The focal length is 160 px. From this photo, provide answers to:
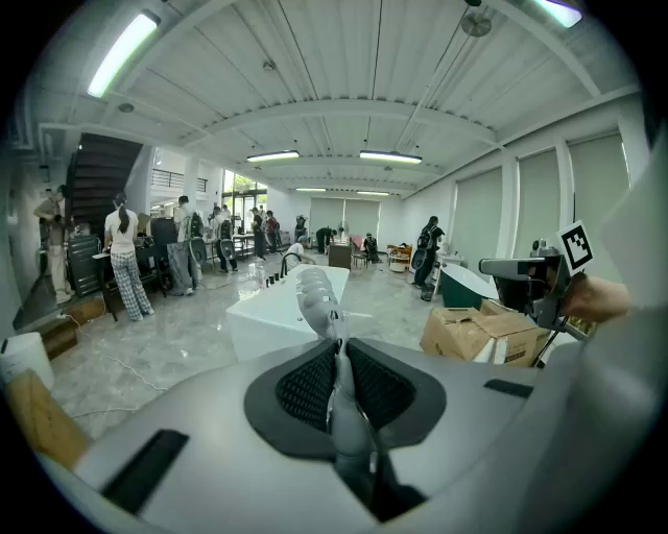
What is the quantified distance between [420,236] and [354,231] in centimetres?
232.6

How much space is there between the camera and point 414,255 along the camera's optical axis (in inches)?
134.17

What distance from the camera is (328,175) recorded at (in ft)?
15.436

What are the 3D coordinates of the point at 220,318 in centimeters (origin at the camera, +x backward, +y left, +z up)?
(-165.3, 144.7, -68.6)

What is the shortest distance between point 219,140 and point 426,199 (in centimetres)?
565.0

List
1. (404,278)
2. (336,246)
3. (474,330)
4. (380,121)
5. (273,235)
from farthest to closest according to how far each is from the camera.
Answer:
(273,235) > (404,278) > (336,246) > (380,121) > (474,330)

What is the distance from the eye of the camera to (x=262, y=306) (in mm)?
1081

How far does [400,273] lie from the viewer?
426.4cm

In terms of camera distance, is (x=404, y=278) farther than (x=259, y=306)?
Yes

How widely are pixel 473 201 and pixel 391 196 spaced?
275.5cm

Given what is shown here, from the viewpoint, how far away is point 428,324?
4.648 feet

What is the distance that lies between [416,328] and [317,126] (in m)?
3.451

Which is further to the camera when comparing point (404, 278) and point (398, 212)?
point (398, 212)

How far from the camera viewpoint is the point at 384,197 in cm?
493.2

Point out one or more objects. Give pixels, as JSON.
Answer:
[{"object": "hall", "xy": [126, 260]}]

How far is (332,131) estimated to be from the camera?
2.328 m

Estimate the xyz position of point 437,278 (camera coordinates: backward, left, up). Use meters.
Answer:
(-2.880, -2.052, -0.308)

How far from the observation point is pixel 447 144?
83.20 inches
